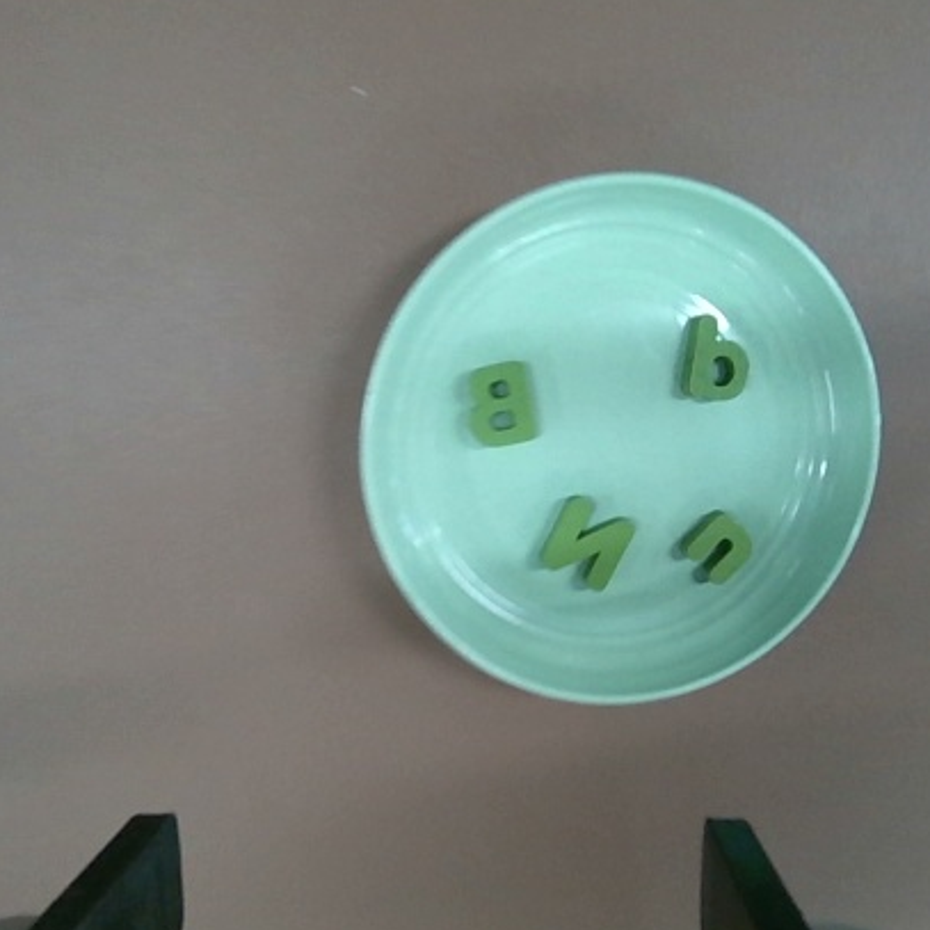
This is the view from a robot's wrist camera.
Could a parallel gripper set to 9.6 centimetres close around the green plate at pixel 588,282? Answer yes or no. no
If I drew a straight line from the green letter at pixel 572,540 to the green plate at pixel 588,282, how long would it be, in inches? Straight line: 4.0 inches.
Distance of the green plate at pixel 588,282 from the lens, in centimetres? Looks like 34.3 centimetres.
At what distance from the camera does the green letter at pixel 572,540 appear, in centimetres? That's 35.5 centimetres.
